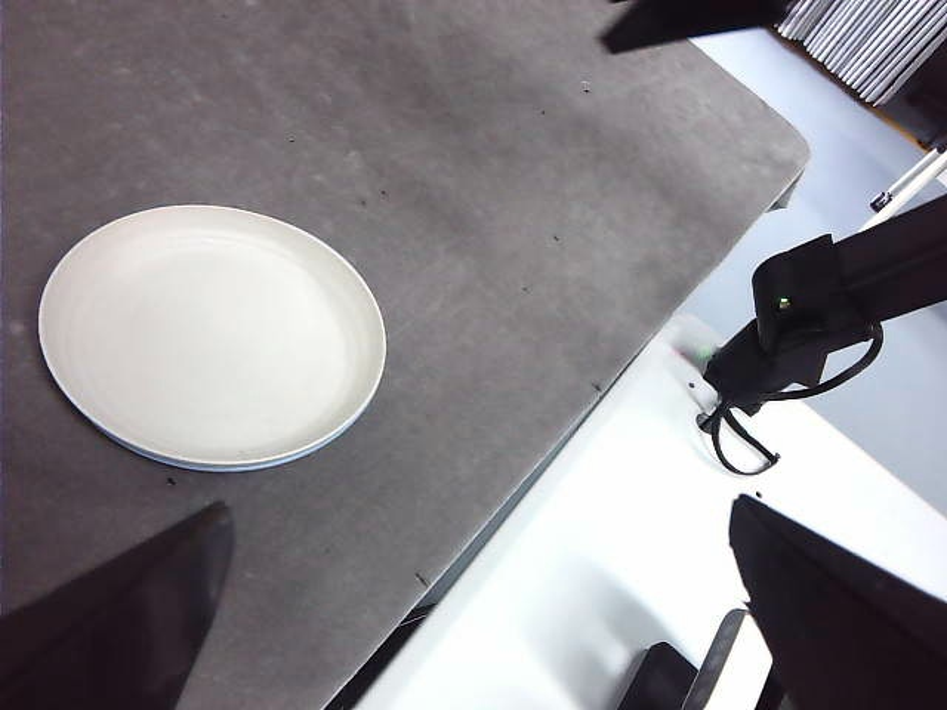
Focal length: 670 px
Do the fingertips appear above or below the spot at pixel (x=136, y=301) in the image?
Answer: Below.
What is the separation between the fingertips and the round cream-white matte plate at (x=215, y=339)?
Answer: About 0.379 metres.
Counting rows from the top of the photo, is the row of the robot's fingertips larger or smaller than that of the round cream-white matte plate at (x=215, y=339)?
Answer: Larger.
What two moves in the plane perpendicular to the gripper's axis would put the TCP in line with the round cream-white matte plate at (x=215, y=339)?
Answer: Left 0.182 metres, down 0.077 metres.
